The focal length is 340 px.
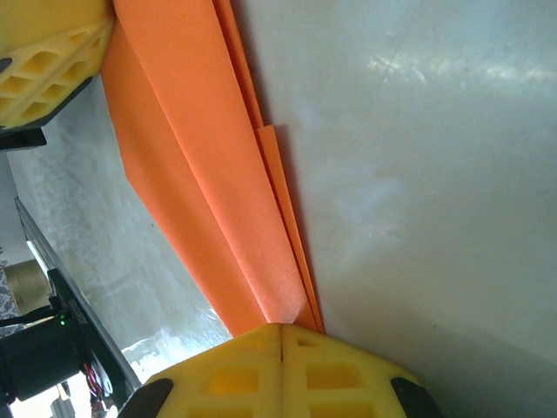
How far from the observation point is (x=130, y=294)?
0.655 ft

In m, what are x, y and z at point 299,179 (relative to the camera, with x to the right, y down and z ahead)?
(0.005, -0.007, 0.076)

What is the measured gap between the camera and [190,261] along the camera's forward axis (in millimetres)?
122

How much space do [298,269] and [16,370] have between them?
335 millimetres

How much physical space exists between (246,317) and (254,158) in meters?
0.05

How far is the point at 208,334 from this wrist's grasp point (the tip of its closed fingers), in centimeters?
5.0

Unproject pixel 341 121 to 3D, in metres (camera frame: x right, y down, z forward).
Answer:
(0.012, -0.017, 0.064)

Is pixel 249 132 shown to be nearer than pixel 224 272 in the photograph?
Yes

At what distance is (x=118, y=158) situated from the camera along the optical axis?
15.3 centimetres

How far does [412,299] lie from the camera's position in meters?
0.06

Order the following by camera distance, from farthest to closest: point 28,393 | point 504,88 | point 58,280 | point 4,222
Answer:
point 4,222
point 58,280
point 28,393
point 504,88

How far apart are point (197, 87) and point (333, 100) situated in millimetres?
42

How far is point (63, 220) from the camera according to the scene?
290 mm

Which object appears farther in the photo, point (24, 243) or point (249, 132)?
point (24, 243)

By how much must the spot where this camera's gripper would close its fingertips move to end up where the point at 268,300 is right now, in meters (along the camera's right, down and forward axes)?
(-0.003, -0.011, 0.000)

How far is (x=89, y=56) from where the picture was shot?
0.12 metres

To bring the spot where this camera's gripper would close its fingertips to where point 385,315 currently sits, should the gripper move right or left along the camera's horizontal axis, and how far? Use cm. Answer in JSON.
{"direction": "right", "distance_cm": 2.1}

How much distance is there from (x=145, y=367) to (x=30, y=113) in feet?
0.53

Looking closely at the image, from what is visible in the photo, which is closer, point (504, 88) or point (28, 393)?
point (504, 88)

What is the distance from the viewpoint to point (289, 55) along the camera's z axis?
6.9 cm

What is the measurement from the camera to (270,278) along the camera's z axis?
0.09 metres

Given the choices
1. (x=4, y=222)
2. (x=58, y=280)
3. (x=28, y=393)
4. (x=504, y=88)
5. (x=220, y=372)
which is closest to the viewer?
(x=504, y=88)

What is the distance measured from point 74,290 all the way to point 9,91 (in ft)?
0.95

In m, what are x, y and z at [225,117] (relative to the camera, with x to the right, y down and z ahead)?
(-0.013, -0.023, 0.084)

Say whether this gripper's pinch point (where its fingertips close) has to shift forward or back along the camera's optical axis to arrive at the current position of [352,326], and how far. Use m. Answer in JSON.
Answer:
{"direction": "back", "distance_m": 0.018}

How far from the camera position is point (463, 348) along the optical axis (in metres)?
0.06

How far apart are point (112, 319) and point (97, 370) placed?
0.318 ft
